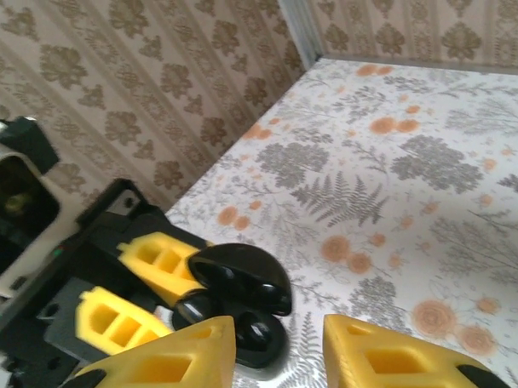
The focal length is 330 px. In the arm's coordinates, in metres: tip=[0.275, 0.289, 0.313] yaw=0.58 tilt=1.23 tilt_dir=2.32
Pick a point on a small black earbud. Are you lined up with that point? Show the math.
Small black earbud: pixel (254, 336)
Spot straight below the gripper: below the picture
Error right in the picture ≈ -0.019 m
Error up in the picture ≈ 0.009 m
Picture right, in the arm's axes = (cos(yaw), sin(yaw)) = (cos(0.58), sin(0.58)) = (0.836, 0.548)
Picture up, in the arm's axes = (-sin(yaw), cos(yaw)) = (-0.548, 0.836)
Move = error right · picture right + error up · picture up = -0.019 · (0.836, 0.548) + 0.009 · (-0.548, 0.836) = (-0.021, -0.003) m
Goal = tip + move = (0.275, 0.289) + (-0.021, -0.003) = (0.254, 0.286) m
Length of the move = √((-0.021)² + (-0.003)²) = 0.021 m
Lined up (within 0.02 m)? 0.021 ≥ 0.02, so no
